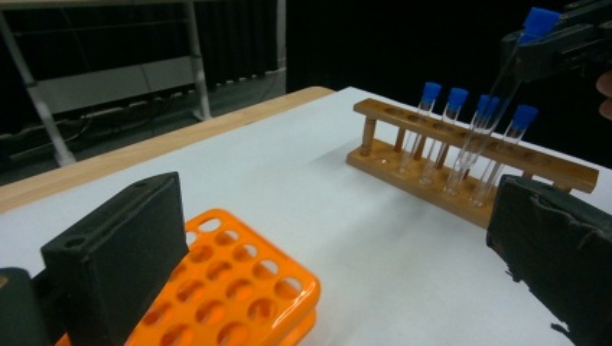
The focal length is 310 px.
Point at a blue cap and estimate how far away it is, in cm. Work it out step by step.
Position in the image: (543, 18)
Endpoints: (526, 21), (548, 32)
Apparent size = sqrt((548 - 526)^2 + (32 - 21)^2) = 25 px
Real size: about 1.6 cm
Depth = focal length * real size / apparent size = 310 * 1.6 / 25 = 19.8 cm
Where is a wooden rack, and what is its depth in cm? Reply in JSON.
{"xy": [374, 157], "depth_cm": 41.6}
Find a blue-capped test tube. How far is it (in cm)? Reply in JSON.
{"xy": [432, 88], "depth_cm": 32.9}
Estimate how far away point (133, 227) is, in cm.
6.7
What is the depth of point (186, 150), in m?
0.442
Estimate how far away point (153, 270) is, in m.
0.075
